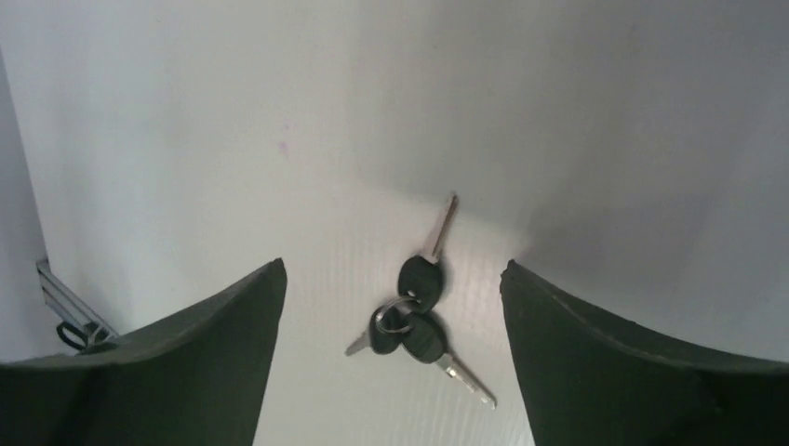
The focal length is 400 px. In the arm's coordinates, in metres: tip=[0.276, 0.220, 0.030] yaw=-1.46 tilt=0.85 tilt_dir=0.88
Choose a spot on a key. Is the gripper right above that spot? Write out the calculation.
Key: pixel (425, 343)
Going straight down, the gripper lands at: (435, 246)
Error right in the image ≈ 0.000 m
Error up in the image ≈ -0.044 m
Image right, in the arm's axes = (cos(yaw), sin(yaw)) = (cos(-1.46), sin(-1.46)) = (0.111, -0.994)
Image up, in the arm's axes = (-sin(yaw), cos(yaw)) = (0.994, 0.111)
Move = error right × image right + error up × image up = 0.000 × (0.111, -0.994) + (-0.044) × (0.994, 0.111) = (-0.044, -0.005) m
New position = tip + move = (0.276, 0.220) + (-0.044, -0.005) = (0.232, 0.215) m
Distance to move = √((-0.044)² + (-0.005)²) = 0.044 m
Lined up (within 0.02 m)? 0.044 ≥ 0.02, so no
